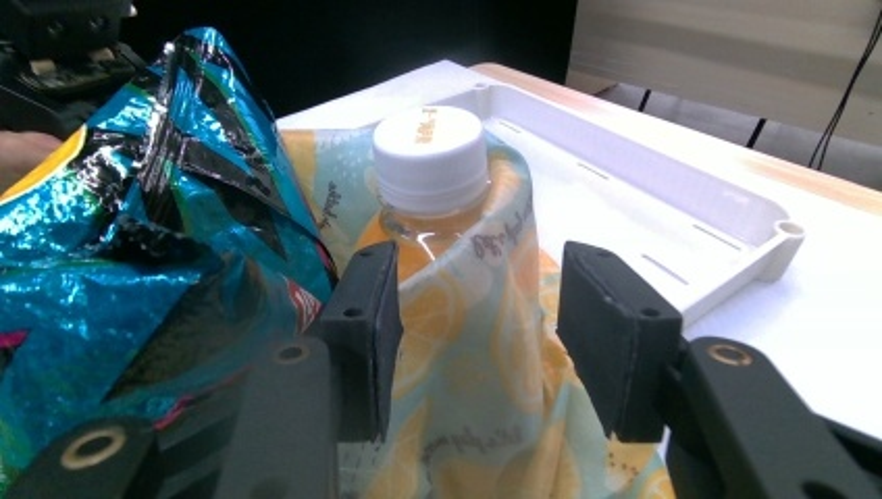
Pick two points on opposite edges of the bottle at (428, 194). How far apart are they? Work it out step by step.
Physical size ≈ 2.9 cm
Opposite edges: (378, 187), (481, 202)
Size in the image = sqrt((481 - 378)^2 + (202 - 187)^2) = 104 px
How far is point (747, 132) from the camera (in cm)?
153.2
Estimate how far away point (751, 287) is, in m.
0.279
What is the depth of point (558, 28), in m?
1.357
